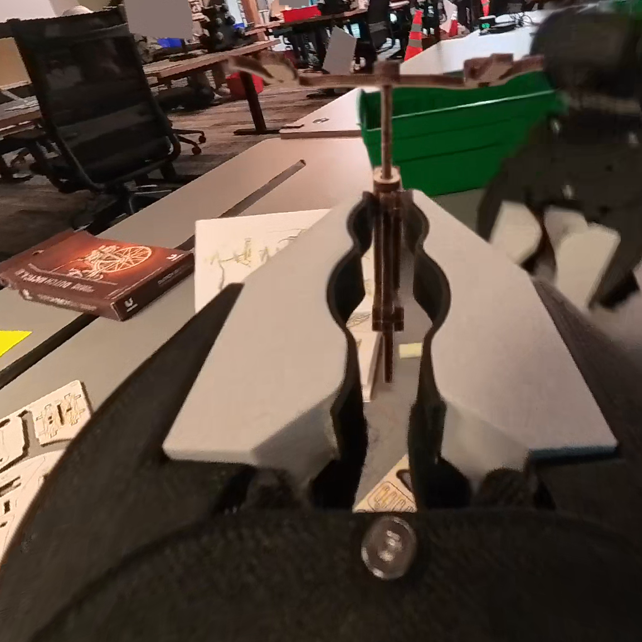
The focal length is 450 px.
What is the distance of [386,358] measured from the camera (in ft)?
0.564

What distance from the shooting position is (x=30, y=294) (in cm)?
50.7

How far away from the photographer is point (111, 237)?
2.009 feet

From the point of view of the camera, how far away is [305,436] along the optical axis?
7.2cm

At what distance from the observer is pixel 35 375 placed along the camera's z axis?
407 mm

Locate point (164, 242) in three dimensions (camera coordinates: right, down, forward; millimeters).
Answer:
(-178, -103, 561)

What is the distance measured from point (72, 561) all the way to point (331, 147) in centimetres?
74.8

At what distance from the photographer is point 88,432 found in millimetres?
77

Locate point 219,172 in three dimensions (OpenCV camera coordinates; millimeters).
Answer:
(-160, -255, 744)

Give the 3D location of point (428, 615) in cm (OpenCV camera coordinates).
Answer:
(1.2, 2.9, 5.0)

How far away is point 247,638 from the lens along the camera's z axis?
52 millimetres

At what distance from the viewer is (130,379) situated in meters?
0.084

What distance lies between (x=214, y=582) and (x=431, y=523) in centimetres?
2.4

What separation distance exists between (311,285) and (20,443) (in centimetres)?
32.1

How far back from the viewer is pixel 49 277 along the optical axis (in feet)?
1.661
